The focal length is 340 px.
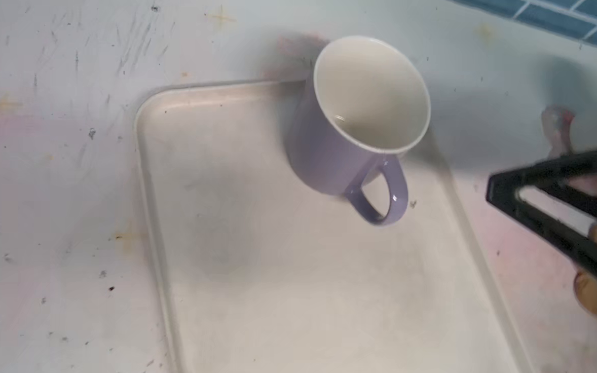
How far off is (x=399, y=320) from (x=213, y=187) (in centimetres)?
18.0

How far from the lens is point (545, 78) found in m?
0.45

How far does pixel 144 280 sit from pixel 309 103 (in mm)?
164

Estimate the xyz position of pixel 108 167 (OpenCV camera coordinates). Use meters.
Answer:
(-0.148, -0.013, 0.258)

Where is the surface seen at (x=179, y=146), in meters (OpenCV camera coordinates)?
(-0.099, -0.030, 0.277)

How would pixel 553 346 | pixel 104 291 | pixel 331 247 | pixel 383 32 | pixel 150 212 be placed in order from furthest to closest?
1. pixel 383 32
2. pixel 553 346
3. pixel 331 247
4. pixel 150 212
5. pixel 104 291

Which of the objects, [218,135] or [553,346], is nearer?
[218,135]

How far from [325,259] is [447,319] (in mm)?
114

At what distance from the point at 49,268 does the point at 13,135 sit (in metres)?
0.10

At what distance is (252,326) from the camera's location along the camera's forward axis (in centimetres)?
24.2

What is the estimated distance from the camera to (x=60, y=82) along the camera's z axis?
0.27 m

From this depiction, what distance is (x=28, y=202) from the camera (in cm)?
23.4

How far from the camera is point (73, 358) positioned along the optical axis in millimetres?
208

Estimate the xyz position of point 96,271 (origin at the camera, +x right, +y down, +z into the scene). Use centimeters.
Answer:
(-14.1, 5.6, 22.9)

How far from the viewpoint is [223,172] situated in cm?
27.9

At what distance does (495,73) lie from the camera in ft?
1.40

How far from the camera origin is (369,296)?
275mm

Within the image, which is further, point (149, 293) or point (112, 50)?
point (112, 50)

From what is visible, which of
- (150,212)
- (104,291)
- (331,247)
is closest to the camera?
(104,291)

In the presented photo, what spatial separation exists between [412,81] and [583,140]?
0.881 feet

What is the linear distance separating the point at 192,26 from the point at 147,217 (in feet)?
0.60

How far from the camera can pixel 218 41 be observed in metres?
0.33

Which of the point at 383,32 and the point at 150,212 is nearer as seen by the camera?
the point at 150,212
